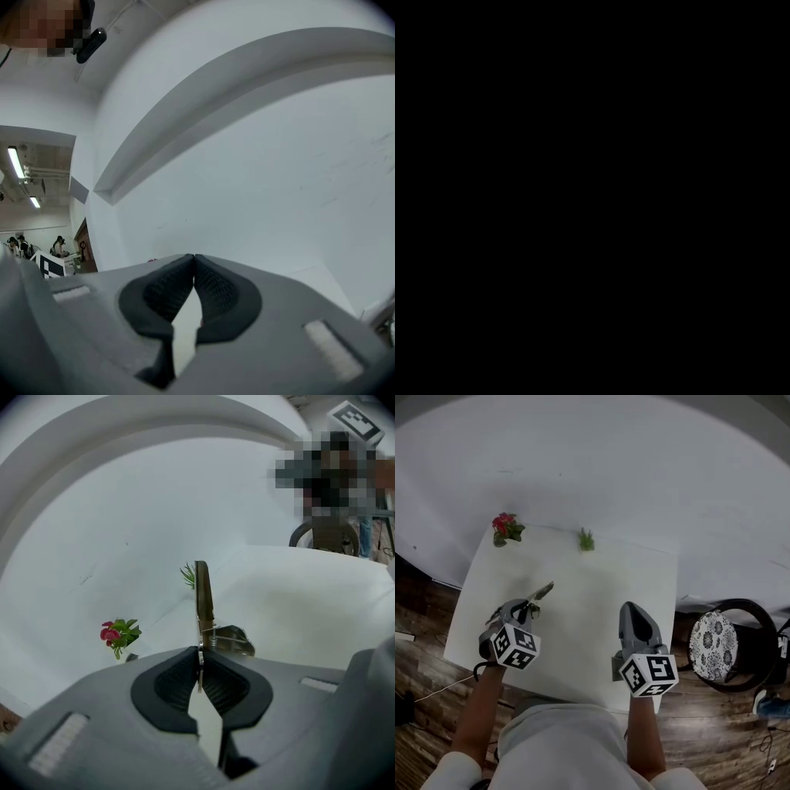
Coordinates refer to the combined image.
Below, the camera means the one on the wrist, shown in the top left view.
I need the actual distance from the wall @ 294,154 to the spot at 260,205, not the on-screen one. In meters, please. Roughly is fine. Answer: Around 0.20 m, point to point.
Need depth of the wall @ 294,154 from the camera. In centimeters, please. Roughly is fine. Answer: 29 cm from the camera.
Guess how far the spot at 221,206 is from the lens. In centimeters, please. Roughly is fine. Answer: Roughly 42 cm.
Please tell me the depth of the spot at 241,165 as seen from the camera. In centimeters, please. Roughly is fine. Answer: 38 cm, roughly.
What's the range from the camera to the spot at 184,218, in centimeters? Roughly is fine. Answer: Roughly 50 cm.
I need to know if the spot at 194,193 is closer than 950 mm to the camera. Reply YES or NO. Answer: YES
